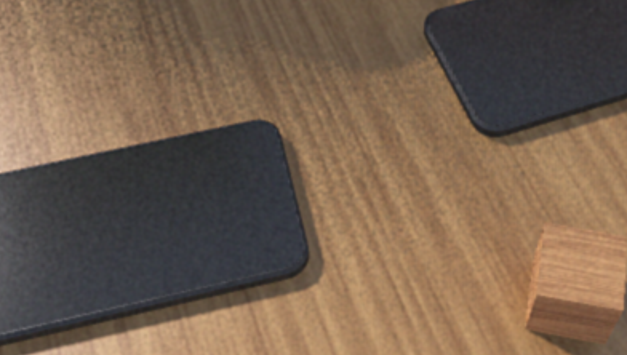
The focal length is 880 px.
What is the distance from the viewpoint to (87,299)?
1.125ft

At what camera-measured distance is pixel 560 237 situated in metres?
0.320

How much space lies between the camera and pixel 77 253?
0.354m

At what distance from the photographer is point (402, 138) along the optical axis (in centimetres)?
38.5

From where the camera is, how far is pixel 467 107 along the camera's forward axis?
0.384m

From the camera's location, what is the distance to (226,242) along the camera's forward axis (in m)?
0.353

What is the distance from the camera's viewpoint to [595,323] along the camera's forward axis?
1.035 feet

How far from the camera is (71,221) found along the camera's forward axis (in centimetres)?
36.3
